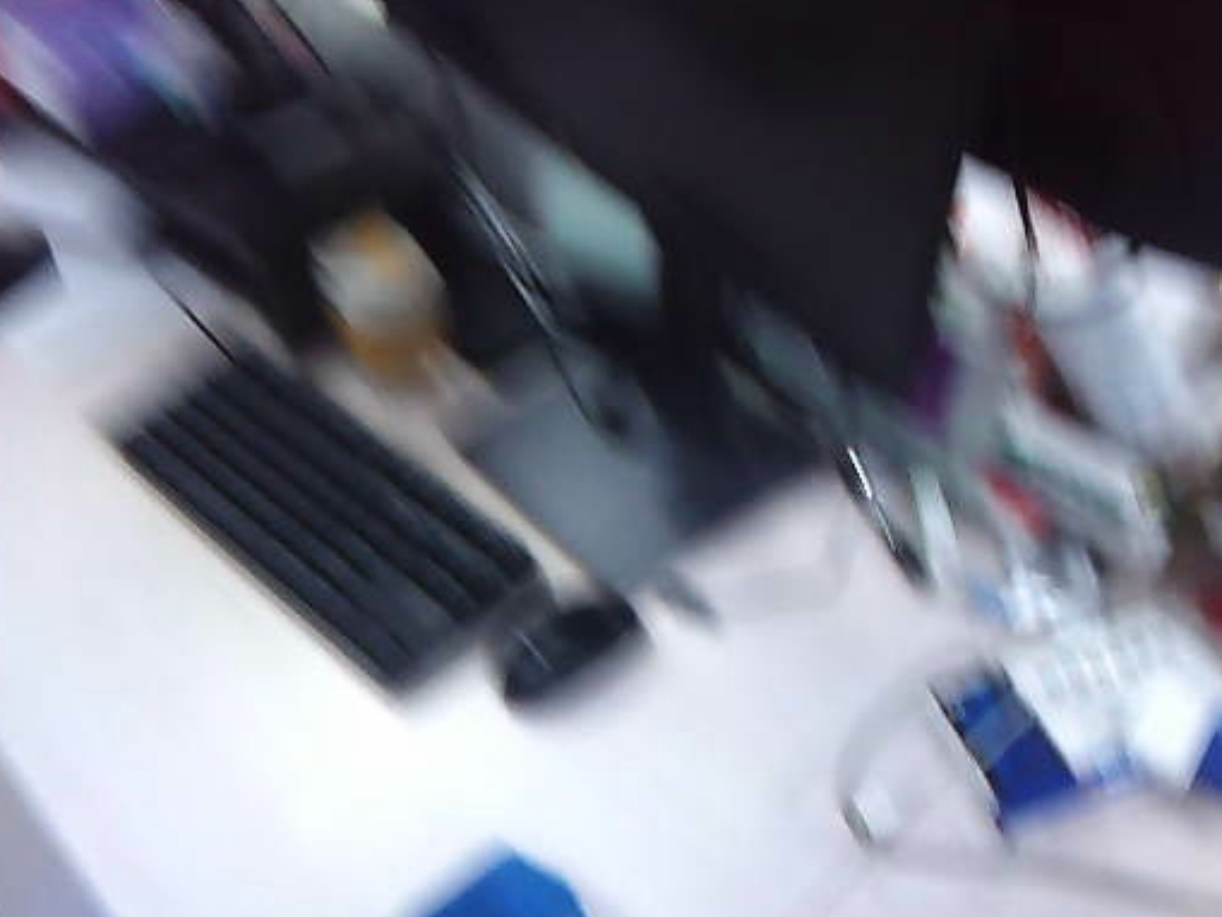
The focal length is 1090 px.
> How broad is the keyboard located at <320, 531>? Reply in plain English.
Probably around 14 centimetres.
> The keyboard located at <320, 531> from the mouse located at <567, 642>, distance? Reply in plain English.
20 centimetres or so.
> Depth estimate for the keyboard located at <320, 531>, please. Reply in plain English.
I'd estimate 78 centimetres.
